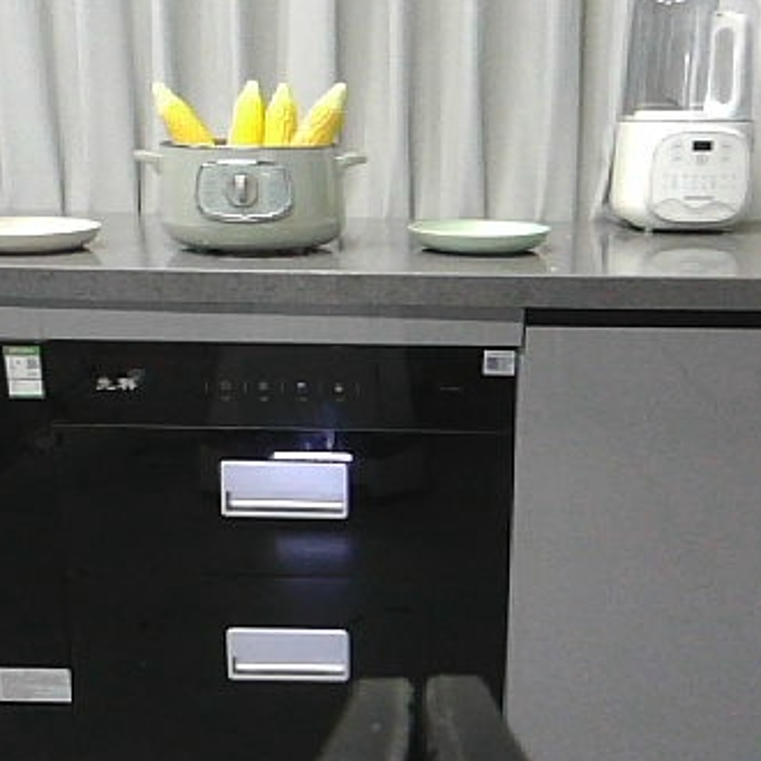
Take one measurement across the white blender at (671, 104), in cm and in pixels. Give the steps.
Physical span ≈ 21.1 cm
Edges: (623, 103), (750, 106)
Span in pixels = √((750 - 623)² + (106 - 103)²) = 127 px
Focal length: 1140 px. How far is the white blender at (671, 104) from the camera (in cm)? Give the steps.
Depth = focal length · physical span / span in pixels = 1140 · 21.1 / 127 = 189.4 cm
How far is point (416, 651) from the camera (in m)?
1.537
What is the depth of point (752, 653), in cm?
152.4
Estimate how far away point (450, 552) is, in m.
1.488
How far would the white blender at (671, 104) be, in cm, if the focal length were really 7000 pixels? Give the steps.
Depth = focal length · physical span / span in pixels = 7000 · 21.1 / 127 = 1163.0 cm
